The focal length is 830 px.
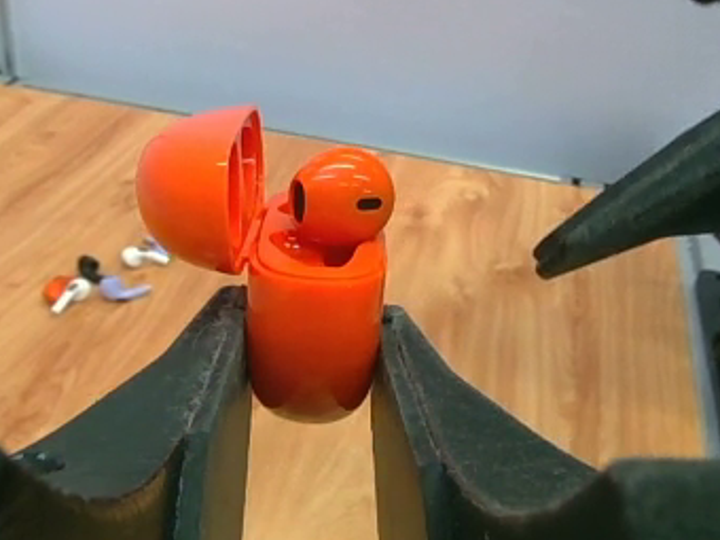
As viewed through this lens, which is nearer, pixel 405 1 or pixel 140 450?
pixel 140 450

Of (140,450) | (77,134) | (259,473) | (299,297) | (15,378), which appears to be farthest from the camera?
(77,134)

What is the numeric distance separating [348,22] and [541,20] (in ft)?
0.609

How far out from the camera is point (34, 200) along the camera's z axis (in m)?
0.644

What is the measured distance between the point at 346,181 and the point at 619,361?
1.490 feet

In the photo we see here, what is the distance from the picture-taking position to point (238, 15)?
2.723 feet

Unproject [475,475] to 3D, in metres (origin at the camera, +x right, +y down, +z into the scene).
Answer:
(0.010, 0.018, 0.074)

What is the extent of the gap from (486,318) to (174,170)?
46.4 centimetres

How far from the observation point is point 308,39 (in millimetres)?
827

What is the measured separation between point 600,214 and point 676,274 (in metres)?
0.548

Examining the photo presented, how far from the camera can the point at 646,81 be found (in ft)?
2.535

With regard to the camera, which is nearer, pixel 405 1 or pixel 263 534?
pixel 263 534

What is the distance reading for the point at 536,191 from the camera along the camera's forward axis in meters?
0.726

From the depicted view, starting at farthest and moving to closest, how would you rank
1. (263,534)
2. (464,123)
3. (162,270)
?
(464,123), (162,270), (263,534)

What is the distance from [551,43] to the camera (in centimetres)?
77.3

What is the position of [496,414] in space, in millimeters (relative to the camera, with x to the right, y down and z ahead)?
(15, 16, 95)

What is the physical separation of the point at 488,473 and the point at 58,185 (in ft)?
2.141

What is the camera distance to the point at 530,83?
0.799m

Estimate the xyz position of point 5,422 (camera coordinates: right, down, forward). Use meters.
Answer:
(-0.193, 0.083, 0.446)

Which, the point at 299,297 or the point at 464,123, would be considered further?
the point at 464,123

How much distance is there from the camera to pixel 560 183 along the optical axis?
0.807m

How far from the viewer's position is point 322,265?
11.9 centimetres

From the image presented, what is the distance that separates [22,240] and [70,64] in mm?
385
